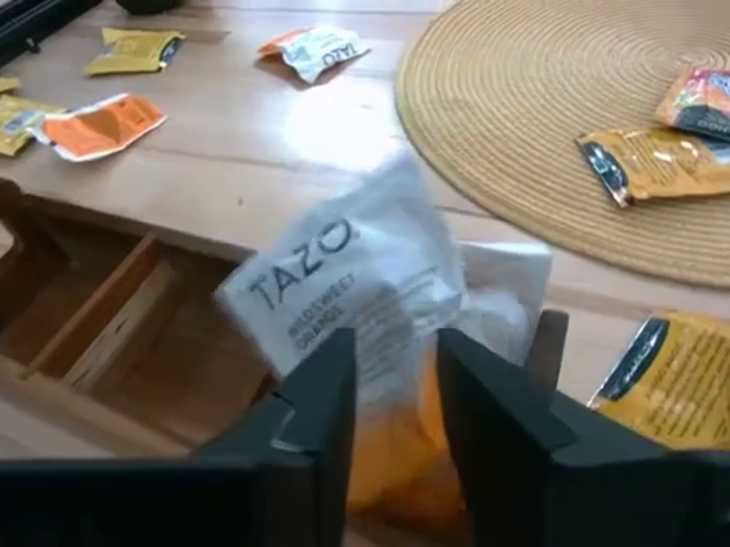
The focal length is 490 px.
Seen from the camera, the white-and-orange tea sachet at (347,289) lies at a depth of 0.114 m.
Relative to the camera, the point at (666,240) sits at a depth of 0.226 m.
The camera is separated from the point at (669,198) by 0.241 m.
The distance between the lens and the point at (425,66) is 0.349 m.
